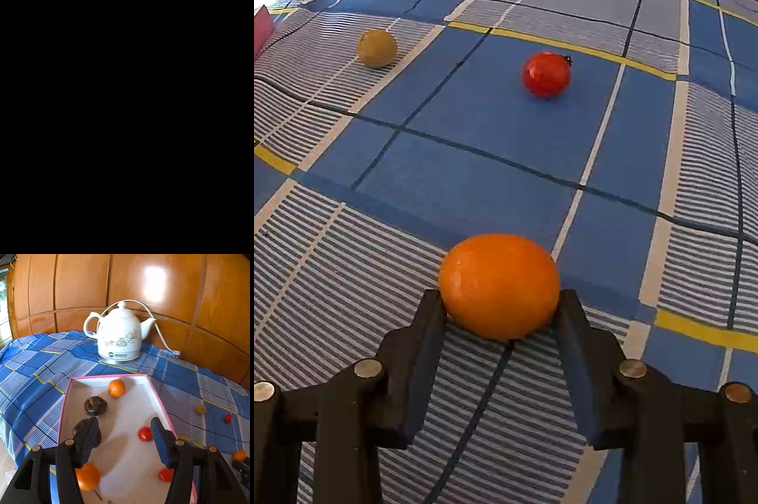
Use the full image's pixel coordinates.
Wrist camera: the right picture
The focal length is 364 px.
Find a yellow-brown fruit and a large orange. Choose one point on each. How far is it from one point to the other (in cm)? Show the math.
Yellow-brown fruit: at (377, 48), depth ≈ 20.2 cm
Large orange: at (500, 285), depth ≈ 10.6 cm
Difference across the image ≈ 14.2 cm
Depth difference = 20.2 − 10.6 = 9.6 cm
Distance = √(difference across the image² + depth difference²) = √(14.2² + 9.6²) = 17.1 cm
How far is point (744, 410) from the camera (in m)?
0.056
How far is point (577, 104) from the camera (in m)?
0.190
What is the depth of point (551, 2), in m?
0.260
